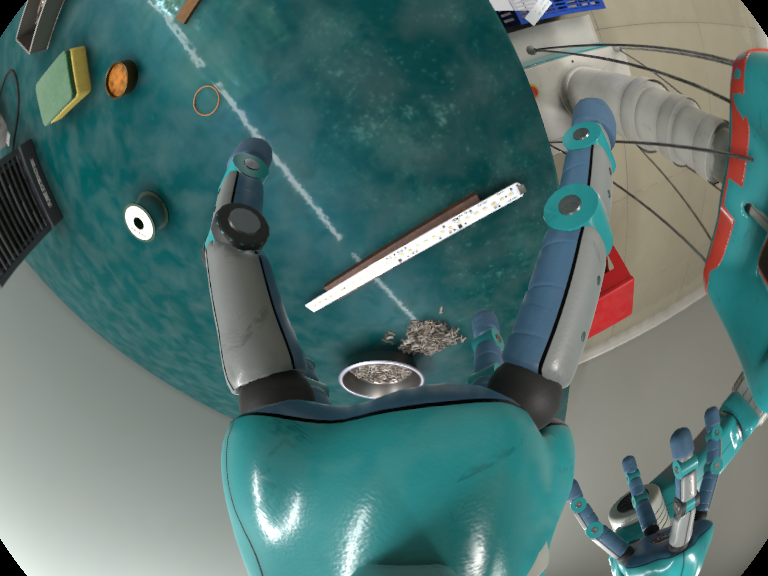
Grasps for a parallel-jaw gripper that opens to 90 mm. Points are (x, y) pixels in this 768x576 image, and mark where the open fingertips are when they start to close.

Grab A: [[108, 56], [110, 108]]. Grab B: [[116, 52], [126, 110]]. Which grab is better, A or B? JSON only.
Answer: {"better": "B", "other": "slips"}

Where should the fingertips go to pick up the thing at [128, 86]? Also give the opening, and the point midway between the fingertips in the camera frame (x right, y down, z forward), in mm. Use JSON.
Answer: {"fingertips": [[125, 50], [125, 105]], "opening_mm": 62, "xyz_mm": [-257, -208, 126]}

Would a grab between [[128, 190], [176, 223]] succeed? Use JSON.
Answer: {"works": true}

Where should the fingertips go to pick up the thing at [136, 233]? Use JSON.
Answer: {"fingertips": [[133, 188], [167, 235]]}

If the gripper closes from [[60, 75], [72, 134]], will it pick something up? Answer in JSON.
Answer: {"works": false, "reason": "finger_hits_object"}

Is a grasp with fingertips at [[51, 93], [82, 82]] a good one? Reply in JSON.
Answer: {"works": false, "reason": "finger_hits_object"}

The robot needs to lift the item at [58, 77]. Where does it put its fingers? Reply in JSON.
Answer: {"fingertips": [[75, 112], [77, 43]]}

